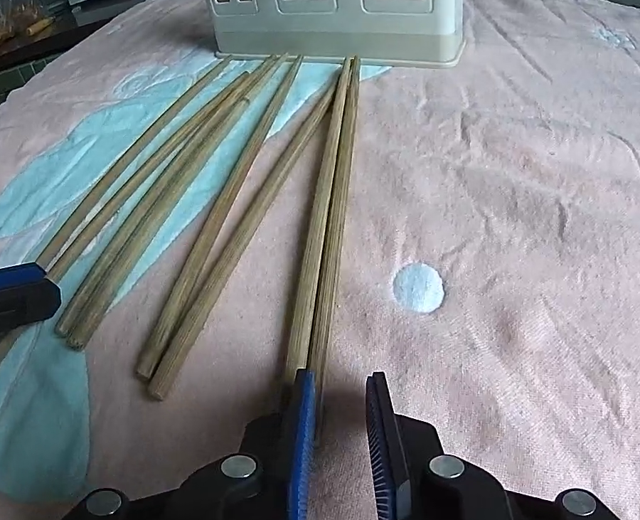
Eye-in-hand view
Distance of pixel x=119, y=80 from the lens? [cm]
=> About 33.8 centimeters.
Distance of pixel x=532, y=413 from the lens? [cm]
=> About 11.7 centimeters.
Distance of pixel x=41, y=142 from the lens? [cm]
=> About 29.1 centimeters.
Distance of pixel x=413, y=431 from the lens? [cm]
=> About 9.3 centimeters.
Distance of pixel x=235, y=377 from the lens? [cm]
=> About 14.3 centimeters.
